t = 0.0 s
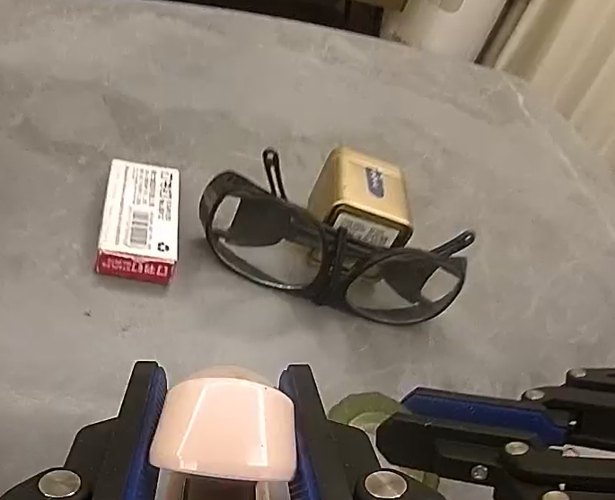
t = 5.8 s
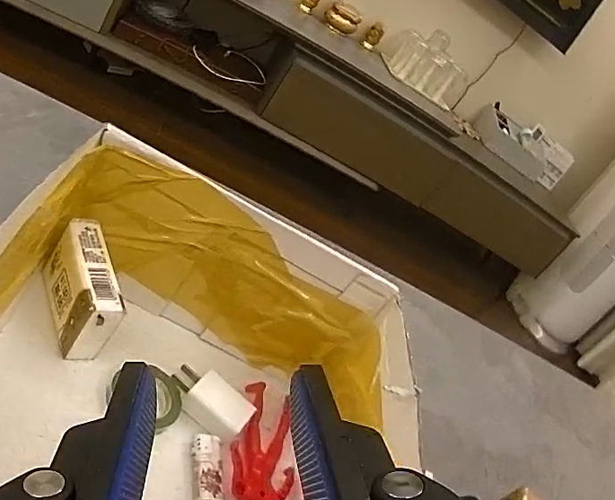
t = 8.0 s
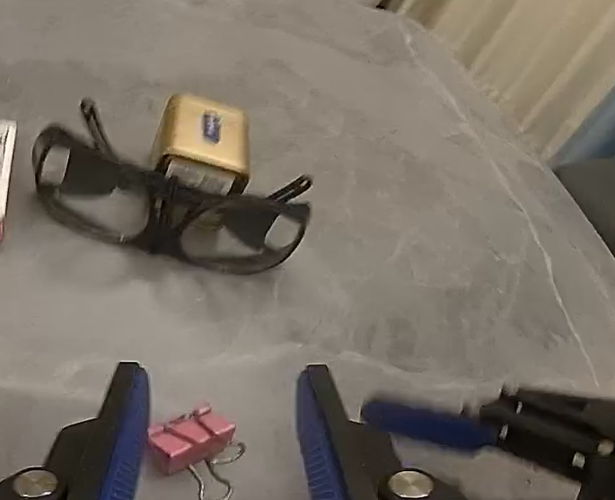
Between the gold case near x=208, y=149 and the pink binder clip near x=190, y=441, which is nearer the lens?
Should be the pink binder clip.

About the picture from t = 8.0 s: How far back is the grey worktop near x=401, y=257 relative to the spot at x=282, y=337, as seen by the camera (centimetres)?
Looks like 8.8 centimetres.

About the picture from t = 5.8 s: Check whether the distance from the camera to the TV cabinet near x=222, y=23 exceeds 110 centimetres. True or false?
True.

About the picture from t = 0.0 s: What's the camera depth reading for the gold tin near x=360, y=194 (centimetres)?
About 28.3 centimetres.

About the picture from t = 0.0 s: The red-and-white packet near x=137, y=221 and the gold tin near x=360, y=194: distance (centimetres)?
About 11.3 centimetres.

